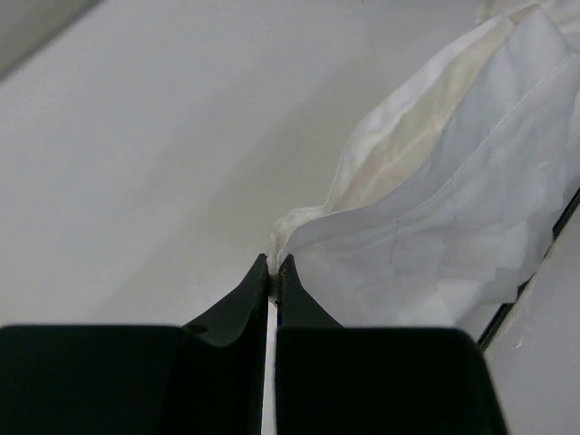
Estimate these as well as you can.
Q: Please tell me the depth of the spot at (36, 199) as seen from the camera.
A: 17.0 inches
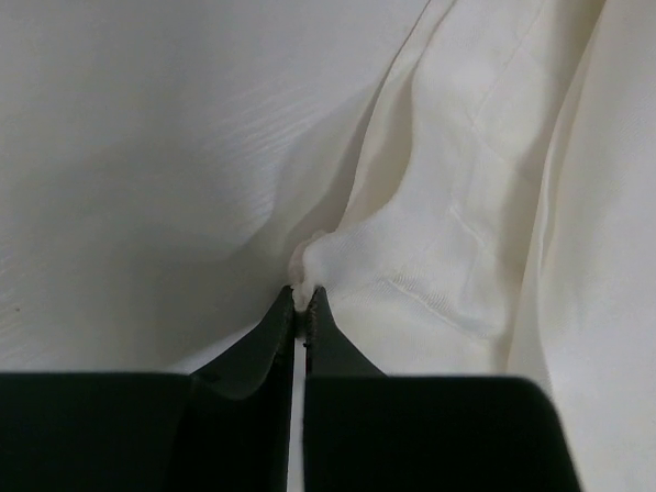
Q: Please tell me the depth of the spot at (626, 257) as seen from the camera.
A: 9.1 inches
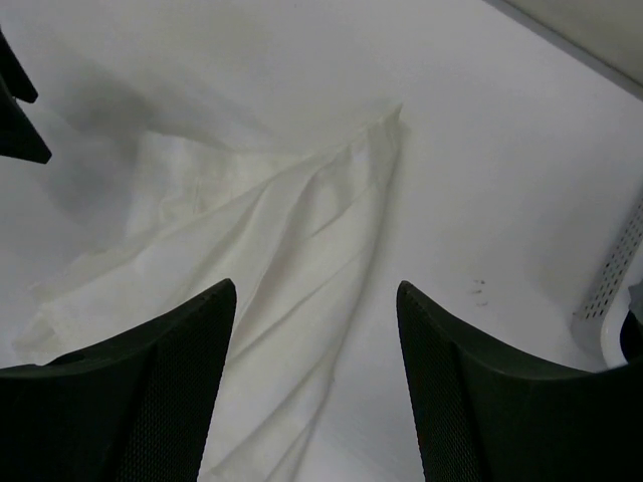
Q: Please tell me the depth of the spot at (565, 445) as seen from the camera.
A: 1.9 inches
